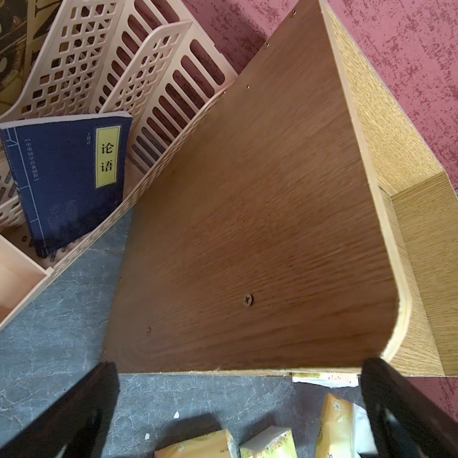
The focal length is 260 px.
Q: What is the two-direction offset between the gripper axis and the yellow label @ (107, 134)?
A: Left: 6.5 inches, up: 1.6 inches.
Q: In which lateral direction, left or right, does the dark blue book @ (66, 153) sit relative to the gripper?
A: Left.
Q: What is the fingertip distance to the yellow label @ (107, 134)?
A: 12.6 inches.
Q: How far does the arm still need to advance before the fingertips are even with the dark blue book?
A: 9.4 inches.
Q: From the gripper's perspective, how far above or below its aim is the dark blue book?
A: Up: 1.0 inches.
